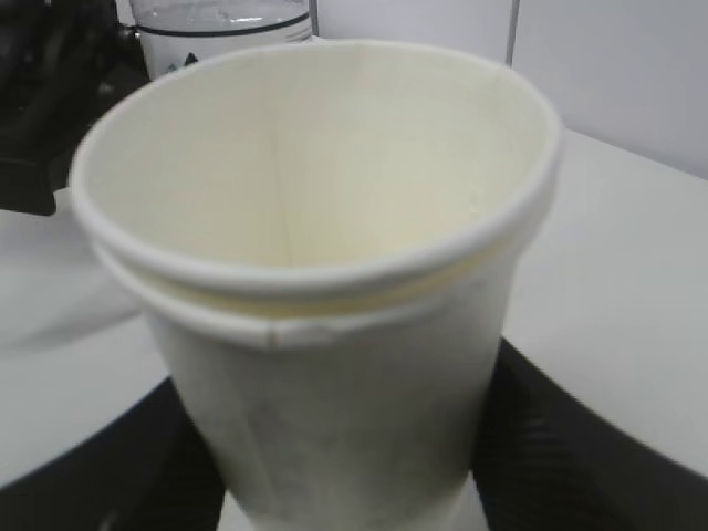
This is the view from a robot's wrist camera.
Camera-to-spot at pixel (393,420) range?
The depth is 7.4 centimeters.

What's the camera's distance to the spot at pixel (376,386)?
The depth is 6.7 centimeters.

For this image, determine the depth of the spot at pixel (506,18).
Depth: 45.1 centimeters.

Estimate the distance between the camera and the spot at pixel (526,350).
The camera is 23.4 centimeters from the spot at pixel (526,350).

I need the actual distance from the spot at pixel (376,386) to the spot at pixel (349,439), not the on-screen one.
My estimate is 1.2 centimeters.

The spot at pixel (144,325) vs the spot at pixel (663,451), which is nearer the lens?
Closer: the spot at pixel (663,451)

